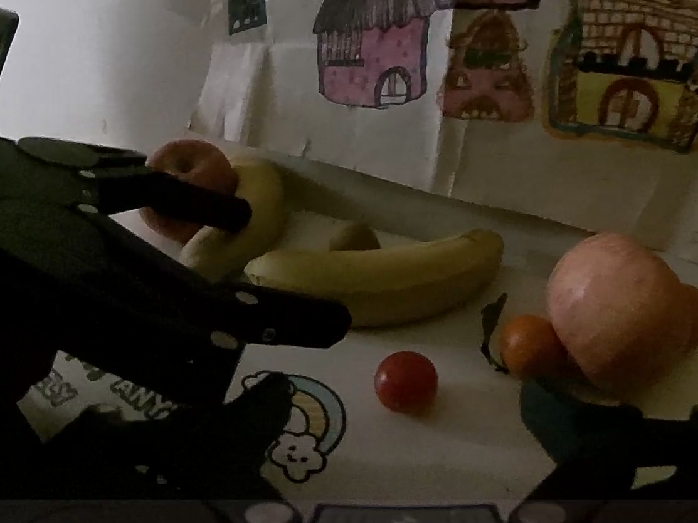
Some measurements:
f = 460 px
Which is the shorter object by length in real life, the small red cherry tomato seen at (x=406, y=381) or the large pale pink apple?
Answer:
small red cherry tomato
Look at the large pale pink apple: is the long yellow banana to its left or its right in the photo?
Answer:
left
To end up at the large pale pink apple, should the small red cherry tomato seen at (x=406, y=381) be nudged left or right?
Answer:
right
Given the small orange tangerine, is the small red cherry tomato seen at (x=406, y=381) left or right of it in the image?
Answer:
left
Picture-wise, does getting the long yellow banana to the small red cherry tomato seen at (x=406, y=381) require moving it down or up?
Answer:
down
